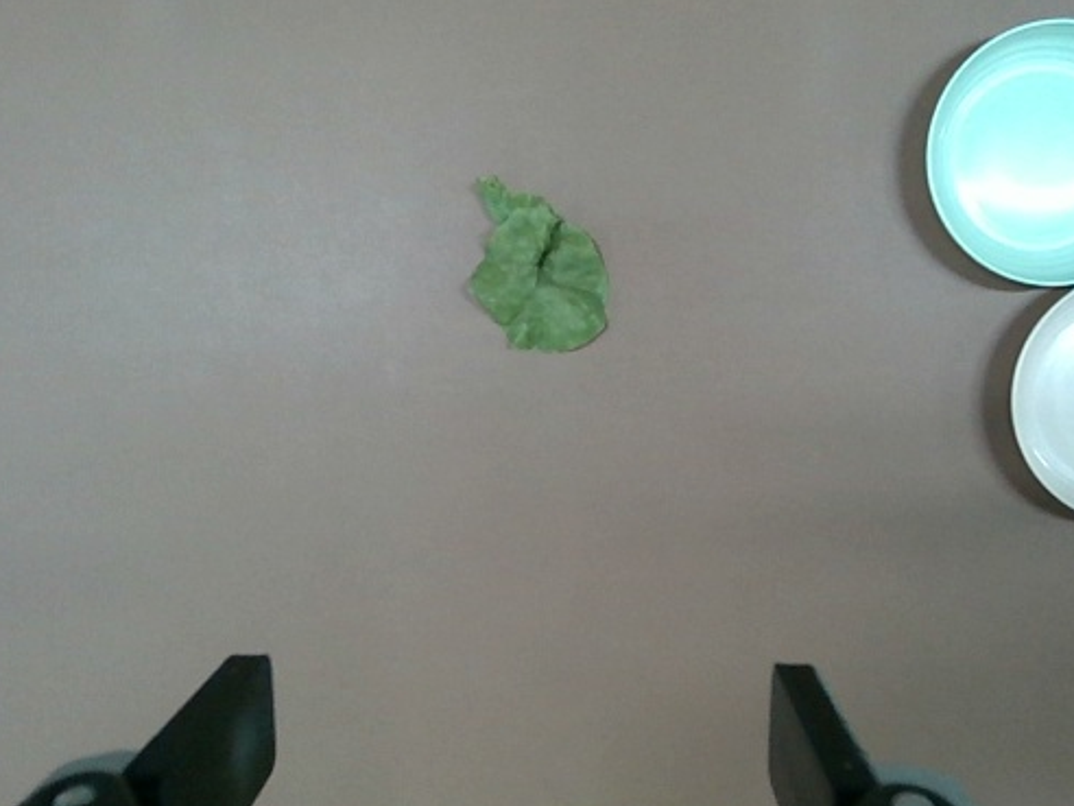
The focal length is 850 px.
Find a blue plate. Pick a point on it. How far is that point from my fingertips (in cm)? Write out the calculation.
Where the fingertips would meet: pixel (523, 705), depth ≈ 16.4 cm
Blue plate: pixel (1057, 134), depth ≈ 65.1 cm
Ahead = object depth − fingertip depth = 65.1 − 16.4 = 48.7 cm
Right of the fingertips ≈ 38.3 cm
Down from the fingertips ≈ -25.7 cm
Straight-line distance = √(ahead² + right² + down²) = √(48.7² + 38.3² + (-25.7)²) = 67.1 cm
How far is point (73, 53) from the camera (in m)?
0.655
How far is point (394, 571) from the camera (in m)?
0.686
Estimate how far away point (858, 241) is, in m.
0.664
